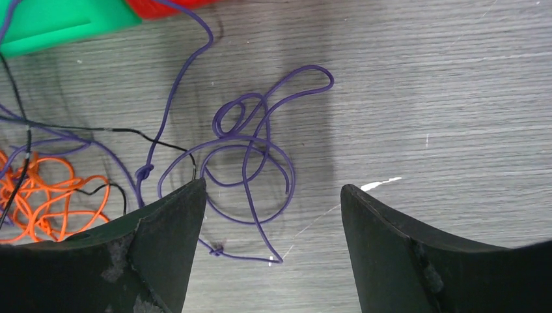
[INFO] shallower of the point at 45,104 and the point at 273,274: point at 45,104
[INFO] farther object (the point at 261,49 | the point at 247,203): point at 247,203
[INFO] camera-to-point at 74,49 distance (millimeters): 146
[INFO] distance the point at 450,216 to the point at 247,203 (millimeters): 131
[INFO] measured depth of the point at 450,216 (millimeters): 181
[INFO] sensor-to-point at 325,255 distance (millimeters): 192
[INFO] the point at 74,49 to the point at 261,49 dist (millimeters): 98
